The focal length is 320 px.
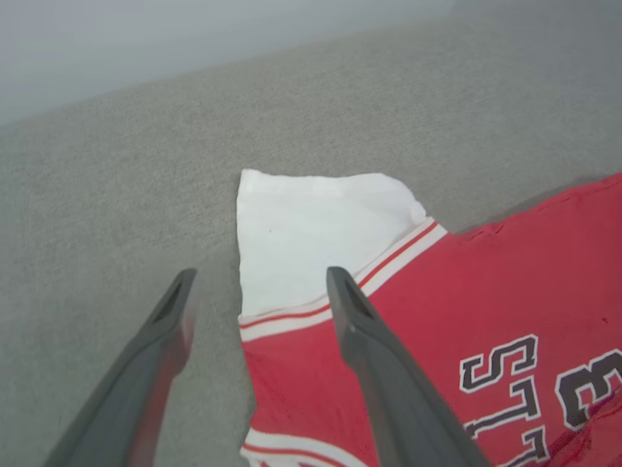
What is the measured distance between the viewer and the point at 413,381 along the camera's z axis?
0.218 ft

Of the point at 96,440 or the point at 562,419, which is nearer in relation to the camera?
the point at 96,440

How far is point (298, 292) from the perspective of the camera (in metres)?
0.237

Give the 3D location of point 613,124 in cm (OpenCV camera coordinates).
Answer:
(32.3, -11.6, 36.0)

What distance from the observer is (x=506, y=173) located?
1.013 feet

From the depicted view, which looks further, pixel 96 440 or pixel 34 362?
pixel 34 362

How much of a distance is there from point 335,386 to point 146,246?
17.8 centimetres

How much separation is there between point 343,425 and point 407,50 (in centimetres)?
38.5

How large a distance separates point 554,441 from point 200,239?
11.69 inches

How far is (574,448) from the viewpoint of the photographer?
0.766 ft

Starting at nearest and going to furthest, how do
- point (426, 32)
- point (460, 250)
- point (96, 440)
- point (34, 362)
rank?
point (96, 440) < point (34, 362) < point (460, 250) < point (426, 32)

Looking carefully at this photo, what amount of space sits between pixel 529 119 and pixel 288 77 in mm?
251

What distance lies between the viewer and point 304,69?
1.131 feet

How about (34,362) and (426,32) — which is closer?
(34,362)

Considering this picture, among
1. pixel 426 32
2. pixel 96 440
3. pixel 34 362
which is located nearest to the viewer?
pixel 96 440

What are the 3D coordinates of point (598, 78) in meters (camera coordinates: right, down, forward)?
(0.339, -0.183, 0.393)

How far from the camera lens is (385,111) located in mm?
324

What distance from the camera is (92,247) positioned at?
23.6 cm

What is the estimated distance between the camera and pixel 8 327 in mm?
206

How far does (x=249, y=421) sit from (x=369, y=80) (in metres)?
0.335

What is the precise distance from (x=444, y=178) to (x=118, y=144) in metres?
0.306

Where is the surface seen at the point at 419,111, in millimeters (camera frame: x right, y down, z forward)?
(108, -122, 328)

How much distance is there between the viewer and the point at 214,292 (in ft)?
0.768
